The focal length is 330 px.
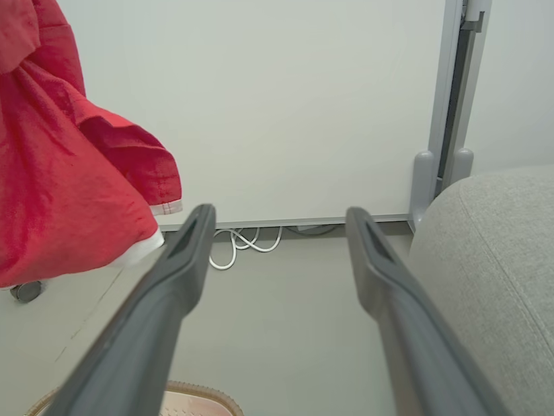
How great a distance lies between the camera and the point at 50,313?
761mm

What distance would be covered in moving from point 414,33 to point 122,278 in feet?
2.754

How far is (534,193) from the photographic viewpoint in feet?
1.108

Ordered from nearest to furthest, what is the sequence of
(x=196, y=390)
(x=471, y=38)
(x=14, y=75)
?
(x=14, y=75), (x=196, y=390), (x=471, y=38)

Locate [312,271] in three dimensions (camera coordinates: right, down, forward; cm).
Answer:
(8.5, 14.8, 77.5)

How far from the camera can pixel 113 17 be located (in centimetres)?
59.7

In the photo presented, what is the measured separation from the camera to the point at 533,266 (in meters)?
0.267

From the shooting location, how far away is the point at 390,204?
2.539 ft

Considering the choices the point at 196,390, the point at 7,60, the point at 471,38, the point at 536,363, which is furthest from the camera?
the point at 471,38

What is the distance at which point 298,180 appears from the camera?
75.6cm

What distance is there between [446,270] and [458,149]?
435mm

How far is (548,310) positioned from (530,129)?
0.567 m

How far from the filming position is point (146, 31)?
60.6cm

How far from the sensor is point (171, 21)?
1.944 ft

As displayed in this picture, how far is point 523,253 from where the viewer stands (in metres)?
0.281

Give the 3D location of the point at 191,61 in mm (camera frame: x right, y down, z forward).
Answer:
(-166, -283, 629)

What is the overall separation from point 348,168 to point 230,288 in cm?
38.1

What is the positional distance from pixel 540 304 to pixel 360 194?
1.747 feet

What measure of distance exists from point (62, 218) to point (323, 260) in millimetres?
666

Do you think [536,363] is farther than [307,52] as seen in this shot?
No

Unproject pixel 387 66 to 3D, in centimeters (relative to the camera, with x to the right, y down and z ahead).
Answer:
(20.8, -26.5, 60.3)

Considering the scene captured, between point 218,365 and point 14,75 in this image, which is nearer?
point 14,75
